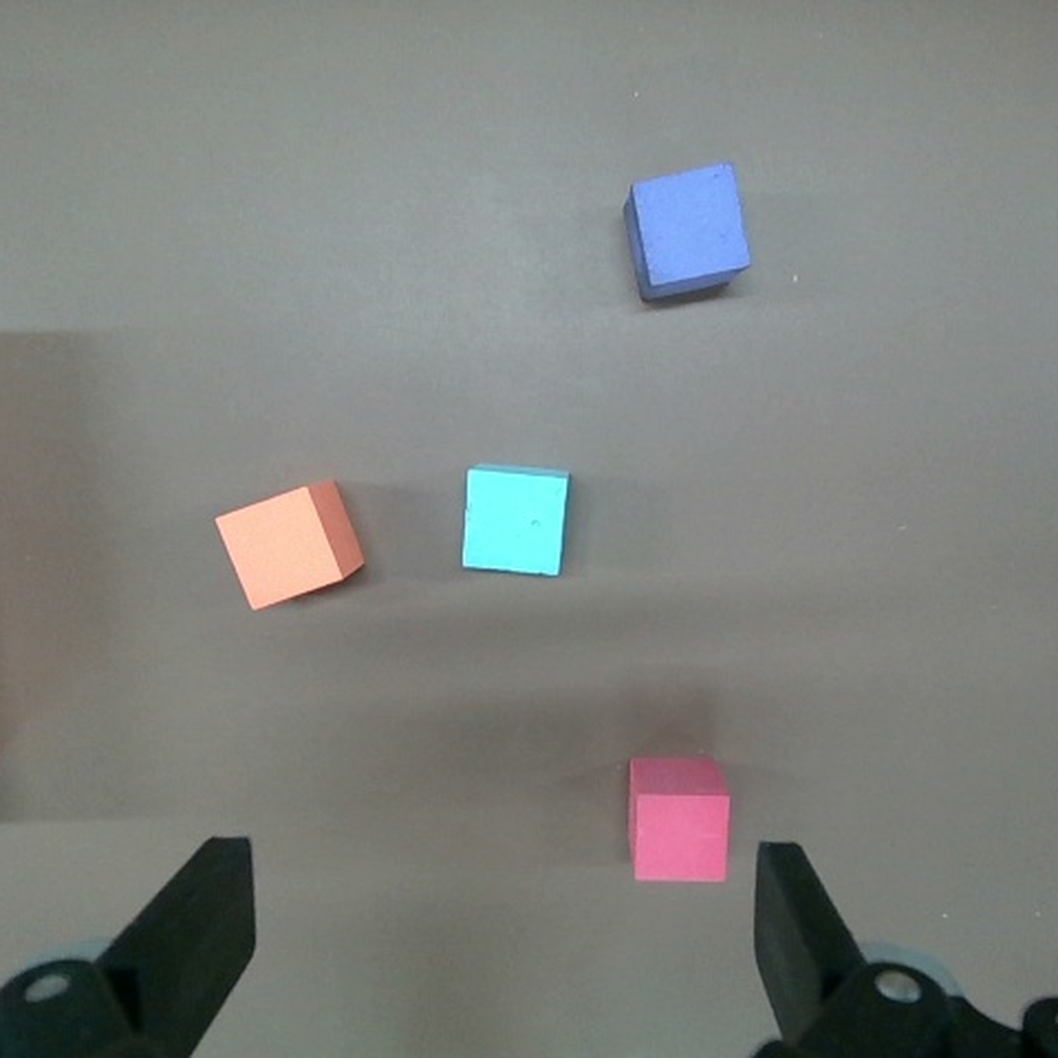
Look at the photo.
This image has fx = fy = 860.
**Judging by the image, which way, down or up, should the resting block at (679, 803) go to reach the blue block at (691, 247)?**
up

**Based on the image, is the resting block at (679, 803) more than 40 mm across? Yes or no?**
Yes

